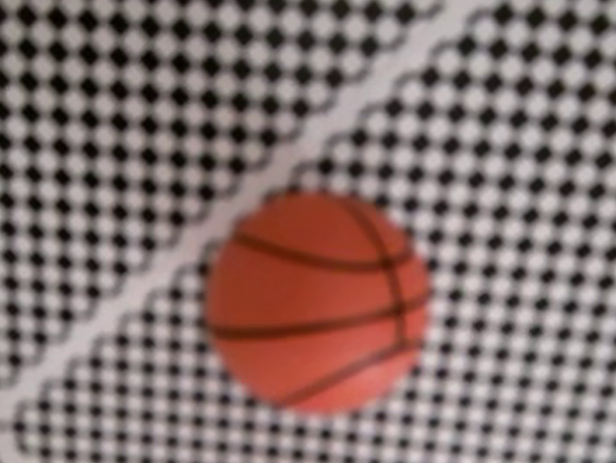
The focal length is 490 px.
[request] Kindly provide the distance between the spot at pixel (351, 415) and the spot at pixel (448, 444). Report lengths in millimetres. No need to be exact. Return JSON.
[reply] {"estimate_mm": 35}
[request] distance from camera to the spot at pixel (20, 204) (millimetres)? No need to be exact. Return JSON.
[reply] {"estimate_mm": 153}
[request] Please determine how far apart the spot at pixel (271, 107) and the spot at pixel (170, 271) are. Report lengths in millimetres. No need to be exact. Return JSON.
[reply] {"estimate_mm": 61}
